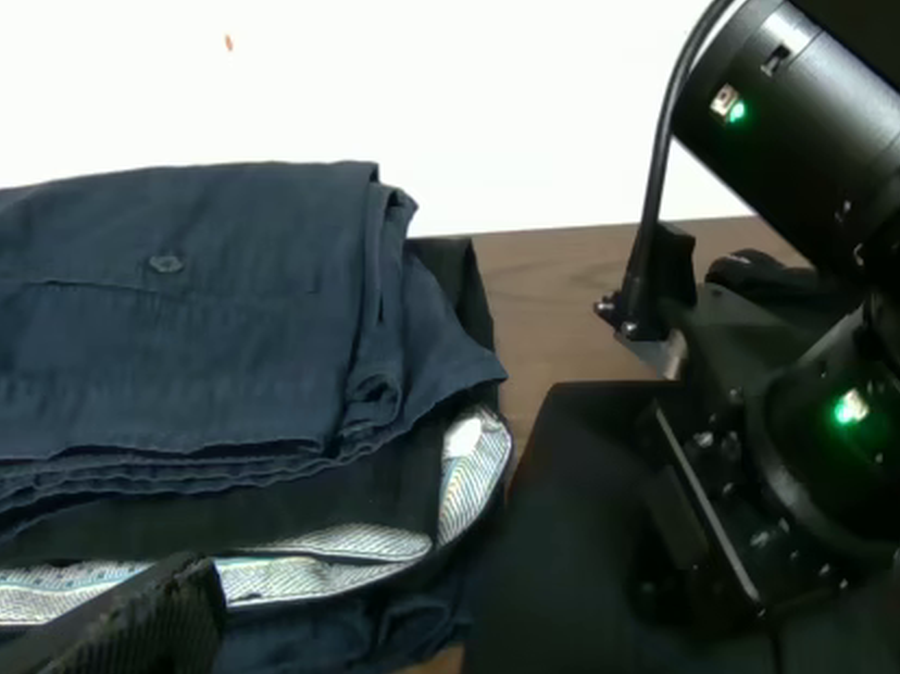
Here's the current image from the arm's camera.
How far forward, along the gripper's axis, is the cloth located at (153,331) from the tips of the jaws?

Looks like 19.5 centimetres.

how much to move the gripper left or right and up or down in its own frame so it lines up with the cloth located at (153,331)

It's 17.0 centimetres to the left and 5.6 centimetres down.

